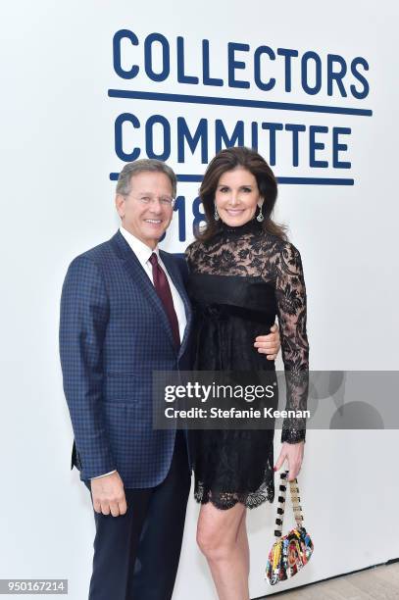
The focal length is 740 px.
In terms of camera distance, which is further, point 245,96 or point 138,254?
point 245,96

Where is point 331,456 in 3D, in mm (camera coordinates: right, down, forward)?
(669, 791, 3766)

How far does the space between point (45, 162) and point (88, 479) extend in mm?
1291

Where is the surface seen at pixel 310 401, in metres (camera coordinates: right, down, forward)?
(0.55, 0.50, 3.70)

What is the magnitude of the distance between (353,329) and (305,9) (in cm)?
156

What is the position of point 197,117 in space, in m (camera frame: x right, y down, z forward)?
(-0.01, -0.80, 3.25)

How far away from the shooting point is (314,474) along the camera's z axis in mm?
3721

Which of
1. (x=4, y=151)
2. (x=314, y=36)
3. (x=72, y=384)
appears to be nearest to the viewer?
(x=72, y=384)

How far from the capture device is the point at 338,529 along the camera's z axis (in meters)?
3.84

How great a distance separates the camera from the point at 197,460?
2576 millimetres

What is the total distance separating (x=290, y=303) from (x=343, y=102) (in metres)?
1.55

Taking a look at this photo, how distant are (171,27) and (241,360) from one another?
1.51 m

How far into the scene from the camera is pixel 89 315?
2199 mm

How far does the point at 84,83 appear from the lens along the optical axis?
9.77 ft

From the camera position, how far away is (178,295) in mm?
2498

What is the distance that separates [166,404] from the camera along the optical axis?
2387 mm

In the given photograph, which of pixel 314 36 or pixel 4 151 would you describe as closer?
pixel 4 151

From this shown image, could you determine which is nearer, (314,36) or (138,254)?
(138,254)

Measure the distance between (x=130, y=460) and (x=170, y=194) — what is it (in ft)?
2.81

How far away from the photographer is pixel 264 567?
3615mm

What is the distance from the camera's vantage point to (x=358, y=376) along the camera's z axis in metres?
3.79

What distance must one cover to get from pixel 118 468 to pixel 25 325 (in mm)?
892

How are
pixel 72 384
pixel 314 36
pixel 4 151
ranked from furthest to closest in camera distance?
pixel 314 36
pixel 4 151
pixel 72 384
